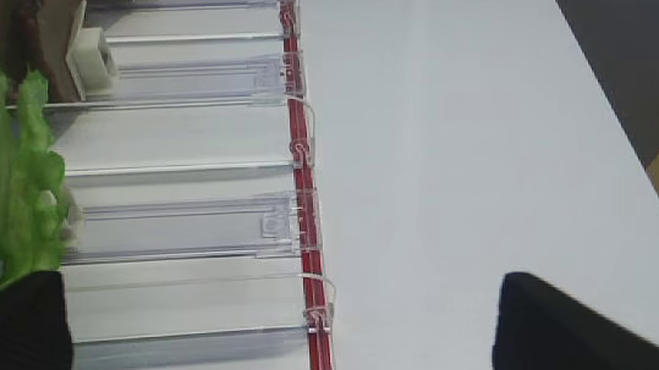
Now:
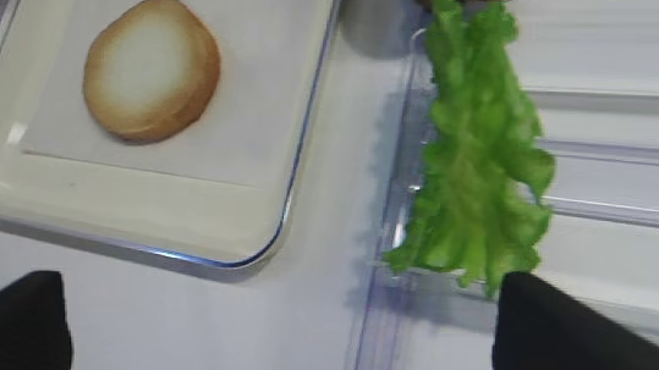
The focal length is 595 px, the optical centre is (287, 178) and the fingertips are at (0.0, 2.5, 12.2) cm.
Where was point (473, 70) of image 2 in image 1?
[15, 116]
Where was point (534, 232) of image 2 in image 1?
[56, 224]
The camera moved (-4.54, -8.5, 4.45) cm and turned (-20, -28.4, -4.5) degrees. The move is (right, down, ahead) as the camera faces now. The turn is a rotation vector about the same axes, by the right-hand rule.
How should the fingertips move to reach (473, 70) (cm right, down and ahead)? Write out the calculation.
Same point in image 1: (15, 116)
Lens distortion: small
Without the rotation = (15, 116) rotated by (20, 28.4, 4.5) degrees = (333, -109)
Parallax in y = -109 - 70 = -179 px
Pixels from centre = -109 - 178 = -287 px
Depth = (focal length * move down - pixels from centre * move ahead) / parallax = (595 * (-8.5) - (-287) * 4.45) / (-179) = (-5057.5 - (-1277.15)) / (-179) = -3780.35 / (-179) = 21.1 cm
Right of the camera = (x - centre x) * depth / focal length = (473 - 287) * 21.1 / 595 = 6.6 cm
Down from the camera = (y - centre y) * depth / focal length = (70 - 178) * 21.1 / 595 = -3.8 cm
Offset = (right, down, depth) - fingertips = (6.6, -3.8, 21.1) - (0.0, 2.5, 12.2) = (6.6, -6.3, 8.9) cm
Between the fingers? no
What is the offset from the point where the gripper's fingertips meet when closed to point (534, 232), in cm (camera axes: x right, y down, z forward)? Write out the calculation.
Same point in image 1: (56, 224)
Lens distortion: small
Without the rotation = (56, 224) rotated by (20, 28.4, 4.5) degrees = (368, 5)
Parallax in y = 5 - 232 = -227 px
Pixels from centre = 5 - 178 = -173 px
Depth = (focal length * move down - pixels from centre * move ahead) / parallax = (595 * (-8.5) - (-173) * 4.45) / (-227) = (-5057.5 - (-769.85)) / (-227) = -4287.65 / (-227) = 18.9 cm
Right of the camera = (x - centre x) * depth / focal length = (534 - 287) * 18.9 / 595 = 7.8 cm
Down from the camera = (y - centre y) * depth / focal length = (232 - 178) * 18.9 / 595 = 1.7 cm
Offset = (right, down, depth) - fingertips = (7.8, 1.7, 18.9) - (0.0, 2.5, 12.2) = (7.8, -0.8, 6.7) cm
Between the fingers? no
